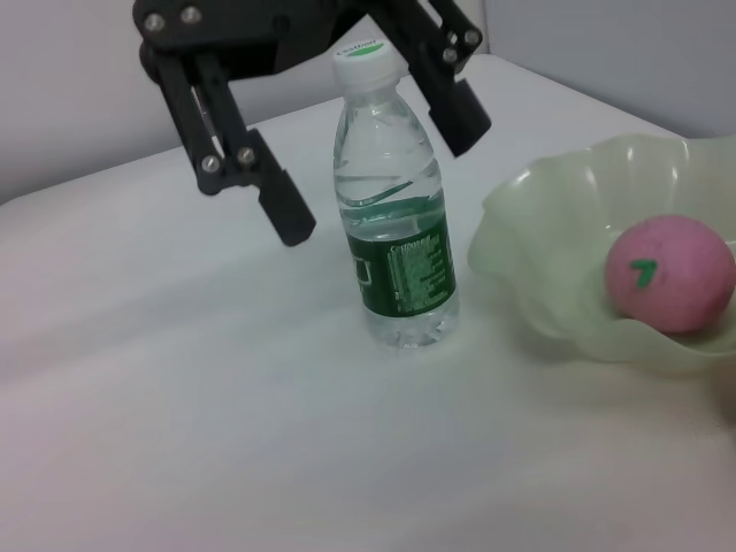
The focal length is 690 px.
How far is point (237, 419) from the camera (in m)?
0.405
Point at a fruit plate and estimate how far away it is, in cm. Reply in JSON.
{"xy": [576, 247], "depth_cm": 46.5}
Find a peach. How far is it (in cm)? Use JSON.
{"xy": [672, 273], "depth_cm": 36.4}
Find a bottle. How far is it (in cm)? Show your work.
Position in the image: (397, 208)
Endpoints: (364, 42), (415, 347)
Apparent size = sqrt((415 - 364)^2 + (347 - 42)^2) = 309 px
Physical size ≈ 17.8 cm
Distance = focal length * physical size / apparent size = 690 * 17.8 / 309 = 39.7 cm
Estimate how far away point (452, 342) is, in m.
0.425
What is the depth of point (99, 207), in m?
0.692
